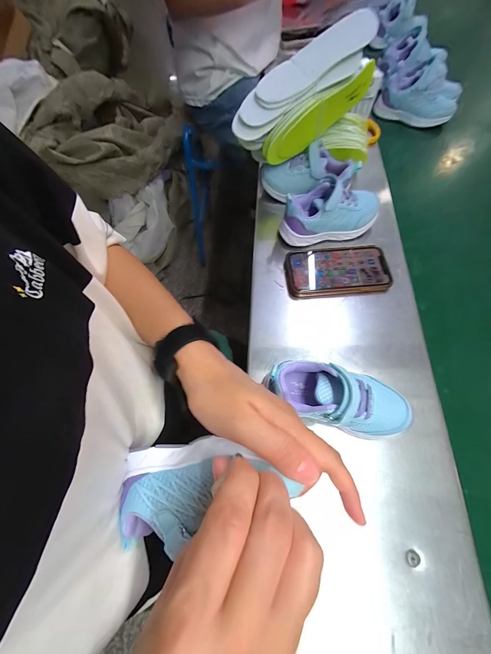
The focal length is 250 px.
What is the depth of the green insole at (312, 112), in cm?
37.7
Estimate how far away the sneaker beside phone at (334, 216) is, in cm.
39.1
